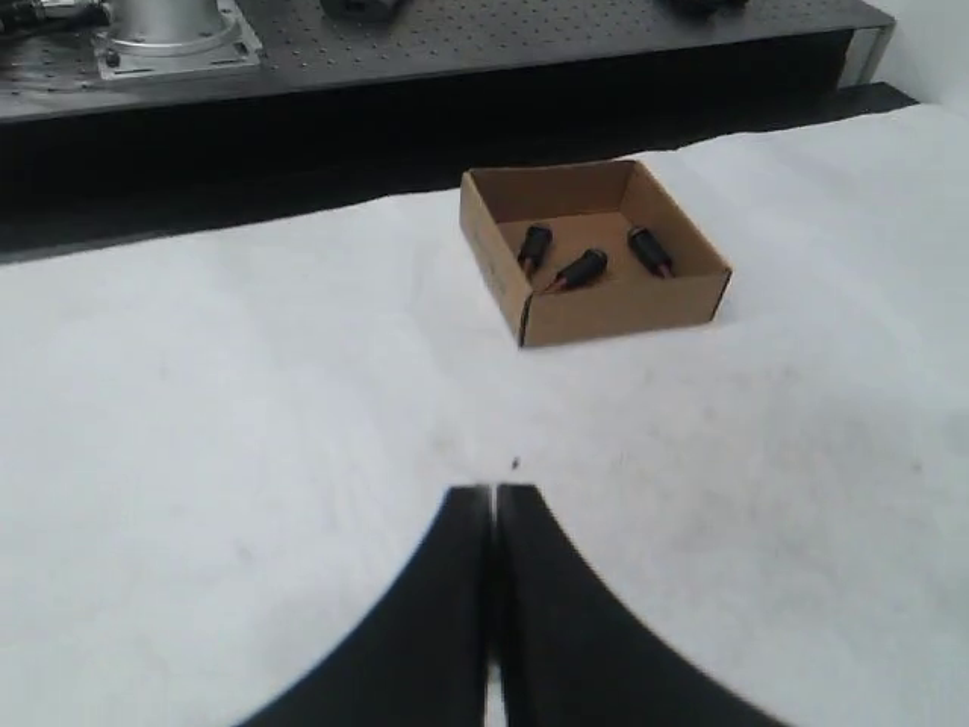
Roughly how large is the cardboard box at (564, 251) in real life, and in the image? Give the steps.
True size ~ 18.0 cm
Opposite edges: (477, 261), (703, 236)
Size in the image = sqrt((703 - 477)**2 + (261 - 236)**2) = 227 px
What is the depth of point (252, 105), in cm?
67.6
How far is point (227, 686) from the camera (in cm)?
35.4
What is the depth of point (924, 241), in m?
0.698
